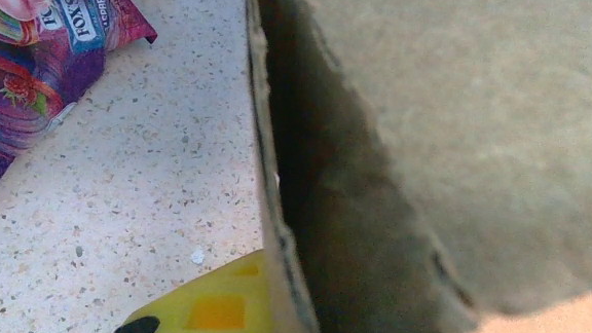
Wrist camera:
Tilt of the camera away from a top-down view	25 degrees
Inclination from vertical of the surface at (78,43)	71 degrees
